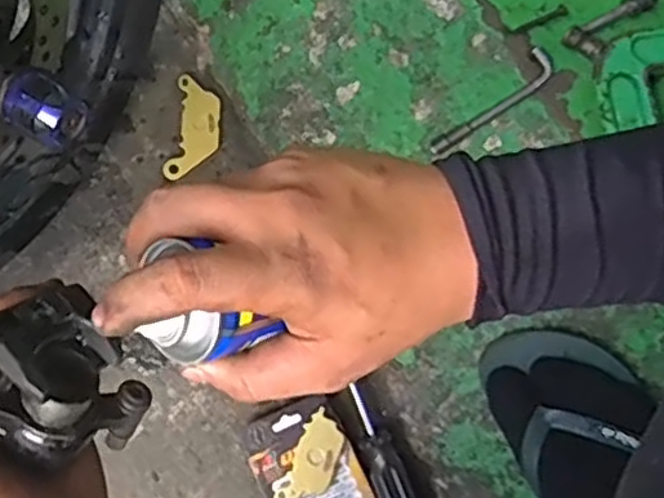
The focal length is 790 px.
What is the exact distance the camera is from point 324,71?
68.1 cm

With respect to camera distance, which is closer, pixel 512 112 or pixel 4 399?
pixel 4 399

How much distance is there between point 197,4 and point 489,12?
0.835ft

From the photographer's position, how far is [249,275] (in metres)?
0.28

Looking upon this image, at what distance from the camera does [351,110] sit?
0.68m

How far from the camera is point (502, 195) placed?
0.33 metres

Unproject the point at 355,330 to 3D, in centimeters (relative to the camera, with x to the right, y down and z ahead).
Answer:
(0.7, 3.0, 30.9)

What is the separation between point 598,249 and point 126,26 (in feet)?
1.40

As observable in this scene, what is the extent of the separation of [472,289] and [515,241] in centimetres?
2.6

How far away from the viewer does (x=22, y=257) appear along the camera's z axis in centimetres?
68.0

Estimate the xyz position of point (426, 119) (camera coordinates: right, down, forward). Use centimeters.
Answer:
(7.4, -11.0, 66.9)

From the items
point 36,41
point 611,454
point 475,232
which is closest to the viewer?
point 475,232

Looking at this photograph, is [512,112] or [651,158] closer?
[651,158]

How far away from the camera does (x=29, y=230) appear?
0.61 m

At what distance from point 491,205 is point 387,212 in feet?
0.14

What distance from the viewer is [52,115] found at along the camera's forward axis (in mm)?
404

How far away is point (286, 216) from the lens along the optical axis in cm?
29.6

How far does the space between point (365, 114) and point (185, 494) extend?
1.167 feet

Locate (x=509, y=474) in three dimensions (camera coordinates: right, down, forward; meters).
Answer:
(0.133, 0.172, 0.670)

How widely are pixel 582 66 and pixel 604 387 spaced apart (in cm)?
25.3

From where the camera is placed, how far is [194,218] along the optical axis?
0.985 feet

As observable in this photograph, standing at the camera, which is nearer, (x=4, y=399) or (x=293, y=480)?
(x=4, y=399)

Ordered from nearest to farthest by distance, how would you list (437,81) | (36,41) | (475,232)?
(475,232), (36,41), (437,81)
